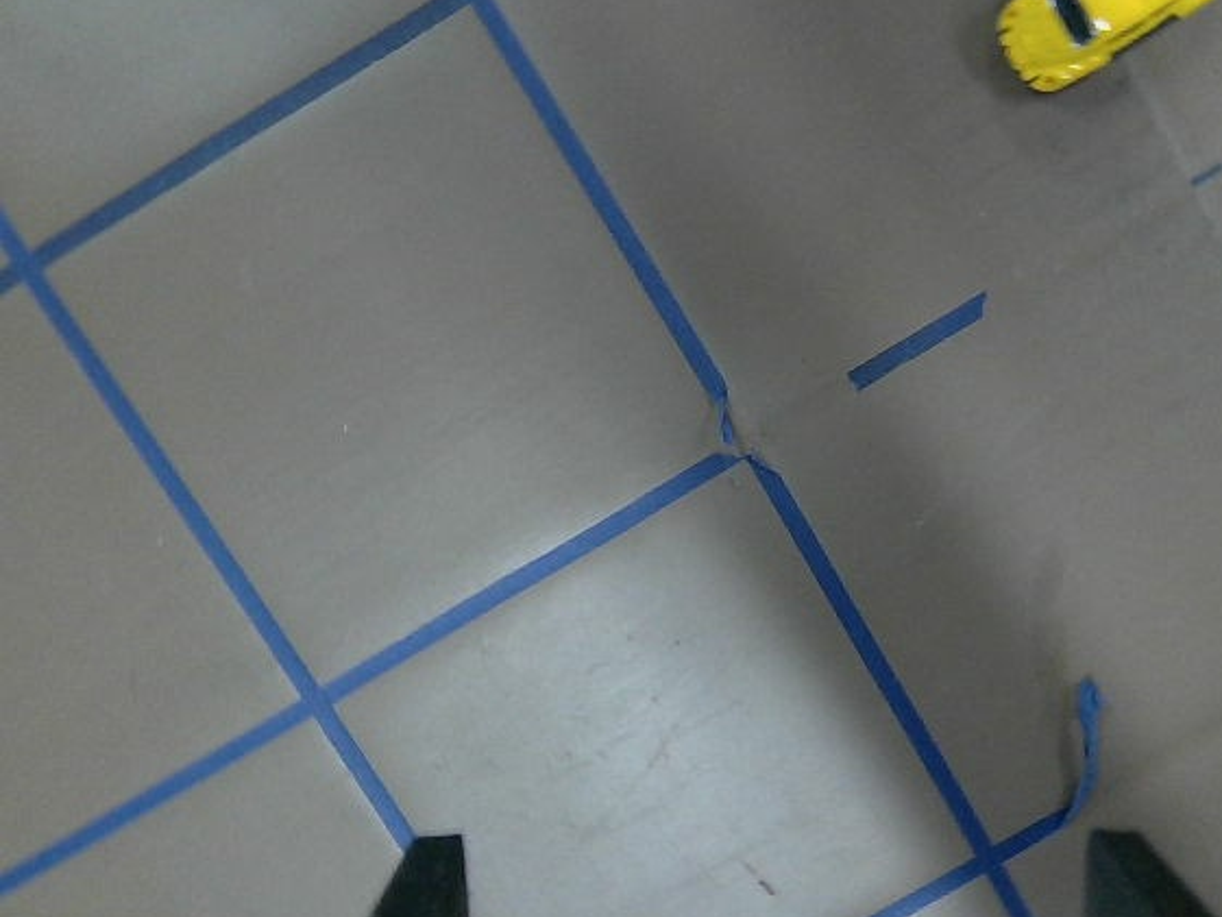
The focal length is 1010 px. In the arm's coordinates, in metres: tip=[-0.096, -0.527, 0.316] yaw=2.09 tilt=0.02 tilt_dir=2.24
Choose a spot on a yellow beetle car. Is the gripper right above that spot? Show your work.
Yellow beetle car: at (1092, 7)
Spot straight below the gripper: (716, 534)
Gap right in the image ~ 0.163 m
Gap up in the image ~ 0.228 m
Image right, in the arm's axes = (cos(yaw), sin(yaw)) = (cos(2.09), sin(2.09)) = (-0.496, 0.868)
Image up, in the arm's axes = (-sin(yaw), cos(yaw)) = (-0.868, -0.496)
Move = gap right * image right + gap up * image up = 0.163 * (-0.496, 0.868) + 0.228 * (-0.868, -0.496) = (-0.279, 0.028) m
Goal = tip + move = (-0.096, -0.527) + (-0.279, 0.028) = (-0.375, -0.499) m
Length of the move = sqrt((-0.279)**2 + 0.028**2) = 0.280 m
Lined up (within 0.02 m)? 0.280 >= 0.02, so no
